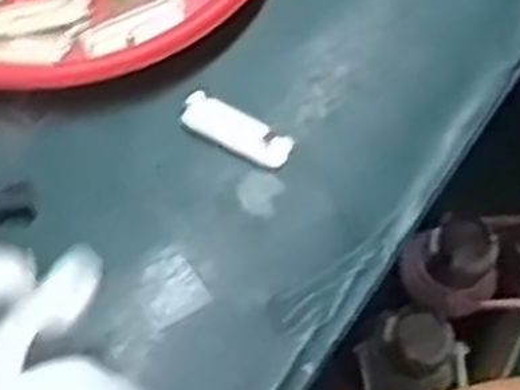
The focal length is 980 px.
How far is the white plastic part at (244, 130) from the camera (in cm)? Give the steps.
Edge pixels: (183, 104), (288, 158)
Real span: about 6.2 cm
Apparent span = sqrt((288 - 183)^2 + (158 - 104)^2) = 118 px
Distance = focal length * real span / apparent span = 980 * 6.2 / 118 = 51.5 cm
